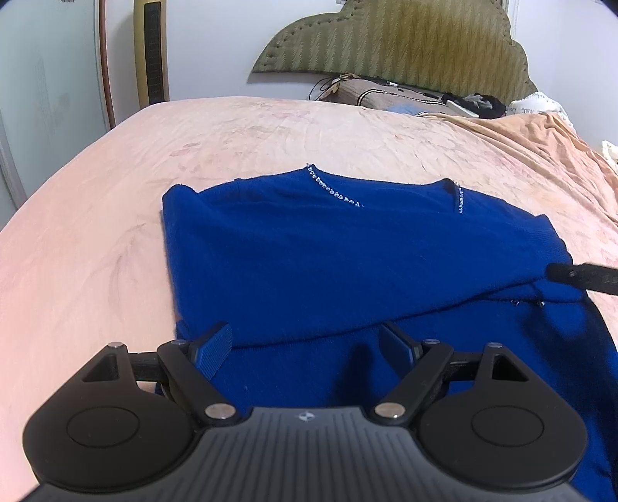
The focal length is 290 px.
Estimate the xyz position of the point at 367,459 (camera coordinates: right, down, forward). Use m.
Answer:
(0.012, 0.039, 0.045)

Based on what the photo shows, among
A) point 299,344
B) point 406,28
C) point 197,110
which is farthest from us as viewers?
point 406,28

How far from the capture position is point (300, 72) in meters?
1.206

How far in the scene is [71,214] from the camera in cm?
24.5

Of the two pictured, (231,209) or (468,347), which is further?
(231,209)

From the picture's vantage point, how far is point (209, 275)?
18.6cm

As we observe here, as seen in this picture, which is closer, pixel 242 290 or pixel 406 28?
pixel 242 290

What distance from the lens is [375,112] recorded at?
60.1 centimetres

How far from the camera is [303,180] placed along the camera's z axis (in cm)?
31.1

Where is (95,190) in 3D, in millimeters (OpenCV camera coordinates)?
(-258, -80, 282)

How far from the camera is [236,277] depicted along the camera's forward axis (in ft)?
0.625

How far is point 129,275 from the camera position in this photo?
0.649 ft

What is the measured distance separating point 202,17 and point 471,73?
1500 millimetres

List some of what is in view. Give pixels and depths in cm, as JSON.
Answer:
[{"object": "pink bedsheet", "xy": [97, 239], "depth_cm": 22.2}]

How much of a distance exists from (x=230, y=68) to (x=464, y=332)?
1402 millimetres

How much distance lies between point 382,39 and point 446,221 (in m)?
1.337

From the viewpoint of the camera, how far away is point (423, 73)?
4.116 ft

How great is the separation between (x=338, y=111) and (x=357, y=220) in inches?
16.47
